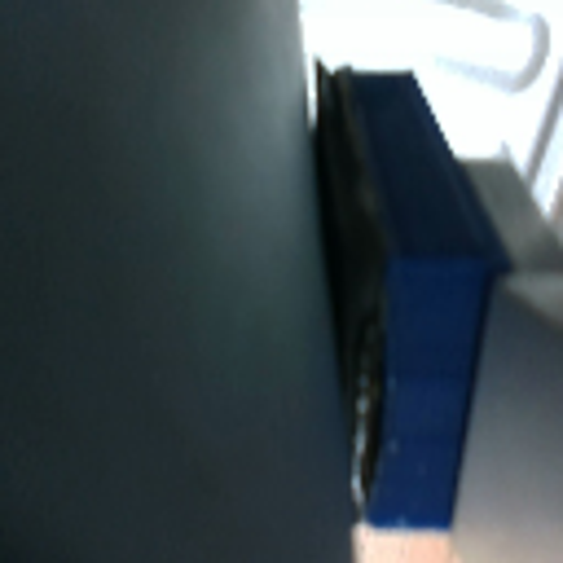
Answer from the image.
**Question:** Need depth of the spot at pixel 512,116 from the camera. Roughly is fine. Don't use digits.
**Answer:** Thirty-one centimetres.

